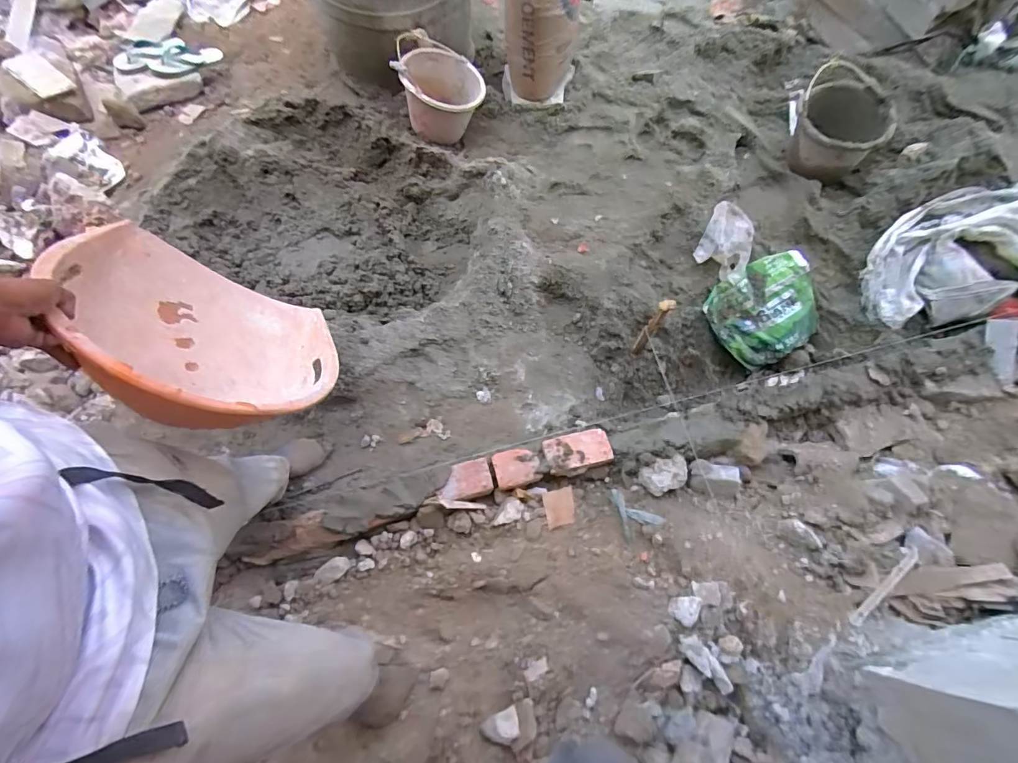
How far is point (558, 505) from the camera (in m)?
1.105
